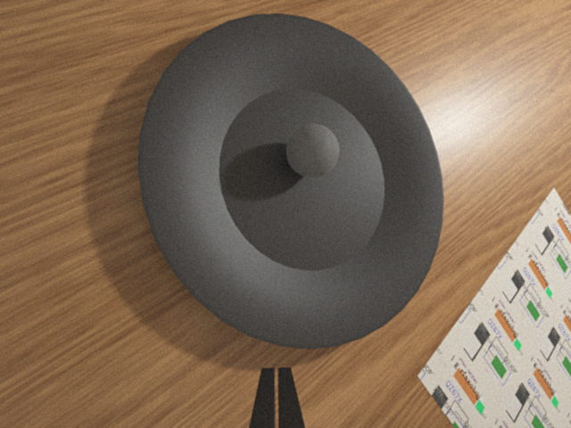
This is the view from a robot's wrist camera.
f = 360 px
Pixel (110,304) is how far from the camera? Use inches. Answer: That's 8.8 in.
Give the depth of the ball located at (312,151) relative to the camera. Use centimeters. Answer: It's about 25.3 cm away.
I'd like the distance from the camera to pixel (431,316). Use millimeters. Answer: 327 mm, roughly.
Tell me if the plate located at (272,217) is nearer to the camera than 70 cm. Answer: Yes
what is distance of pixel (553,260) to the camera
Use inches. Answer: Pixel (553,260) sits about 16.3 in away.
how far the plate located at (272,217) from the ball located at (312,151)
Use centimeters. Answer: Close to 5.8 cm.
